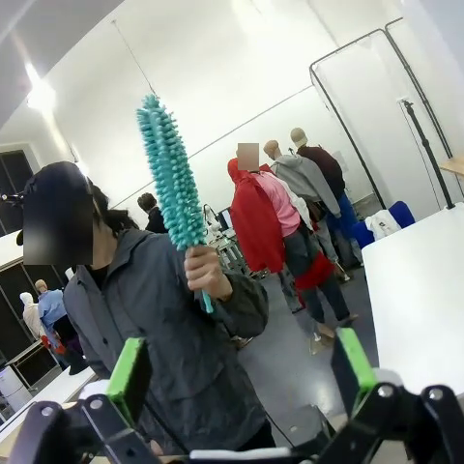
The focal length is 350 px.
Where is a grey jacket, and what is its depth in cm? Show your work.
Pixel: (296, 169)
Endpoints: (281, 156), (339, 211)
Size in pixels = sqrt((339 - 281)^2 + (211 - 156)^2) = 80 px
Physical size: about 73.0 cm
Depth = focal length * physical size / size in pixels = 350 * 73.0 / 80 = 319.4 cm
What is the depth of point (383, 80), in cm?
291.7
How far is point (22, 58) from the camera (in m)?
1.859
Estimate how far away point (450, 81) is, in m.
1.090
